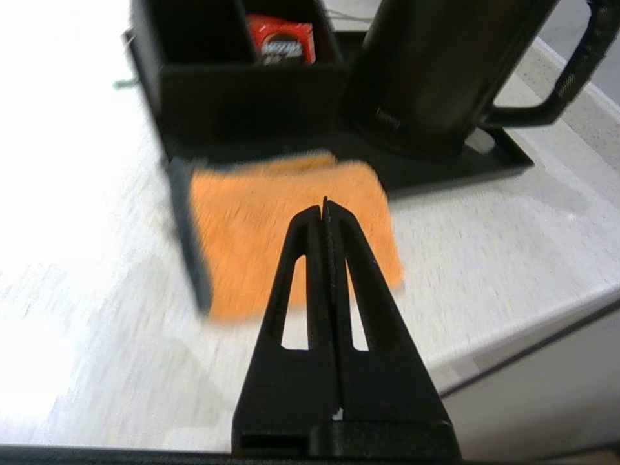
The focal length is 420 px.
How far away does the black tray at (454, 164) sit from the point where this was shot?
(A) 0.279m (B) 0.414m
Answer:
B
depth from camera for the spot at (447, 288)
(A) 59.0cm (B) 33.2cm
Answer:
B
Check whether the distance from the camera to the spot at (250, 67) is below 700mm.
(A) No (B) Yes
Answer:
B
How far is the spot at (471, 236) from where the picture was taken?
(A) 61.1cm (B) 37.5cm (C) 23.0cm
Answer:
B
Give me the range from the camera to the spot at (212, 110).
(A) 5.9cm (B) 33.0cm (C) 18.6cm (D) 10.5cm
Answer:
B
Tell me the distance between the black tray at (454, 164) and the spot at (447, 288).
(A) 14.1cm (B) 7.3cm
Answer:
A
